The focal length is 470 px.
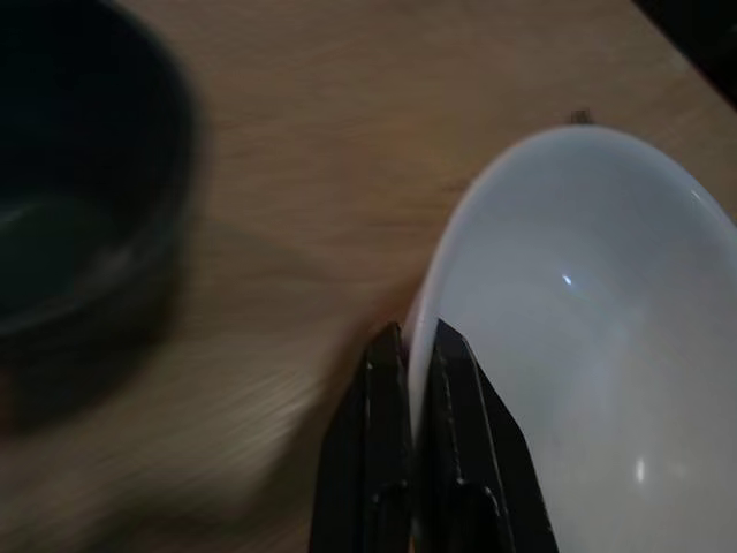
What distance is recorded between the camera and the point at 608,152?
5.16 inches

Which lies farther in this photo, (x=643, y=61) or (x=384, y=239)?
(x=643, y=61)

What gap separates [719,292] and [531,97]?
15.0 cm

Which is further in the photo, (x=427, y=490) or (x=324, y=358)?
(x=324, y=358)

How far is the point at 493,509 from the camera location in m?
0.062

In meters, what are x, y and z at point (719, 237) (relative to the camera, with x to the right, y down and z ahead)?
(0.107, -0.011, 0.145)

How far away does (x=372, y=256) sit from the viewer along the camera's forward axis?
0.187 meters

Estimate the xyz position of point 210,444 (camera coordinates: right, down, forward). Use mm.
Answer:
(-50, 52, 143)

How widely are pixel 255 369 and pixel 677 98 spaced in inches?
11.99

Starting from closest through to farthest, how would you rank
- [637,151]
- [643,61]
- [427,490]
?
1. [427,490]
2. [637,151]
3. [643,61]

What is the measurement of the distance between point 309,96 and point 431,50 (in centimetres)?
7.8

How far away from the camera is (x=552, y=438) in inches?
5.68

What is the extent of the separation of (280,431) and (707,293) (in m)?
0.145

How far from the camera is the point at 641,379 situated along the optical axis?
0.513 feet

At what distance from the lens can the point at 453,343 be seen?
0.278ft

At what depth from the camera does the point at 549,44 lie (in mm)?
282

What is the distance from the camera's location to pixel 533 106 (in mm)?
255

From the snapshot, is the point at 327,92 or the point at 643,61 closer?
the point at 327,92

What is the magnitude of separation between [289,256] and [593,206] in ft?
0.350

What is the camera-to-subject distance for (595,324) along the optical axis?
0.157 metres

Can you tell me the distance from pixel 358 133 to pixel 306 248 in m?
0.064

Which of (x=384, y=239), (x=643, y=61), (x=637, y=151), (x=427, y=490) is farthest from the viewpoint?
(x=643, y=61)

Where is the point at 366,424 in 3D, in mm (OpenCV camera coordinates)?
(-1, 23, 71)
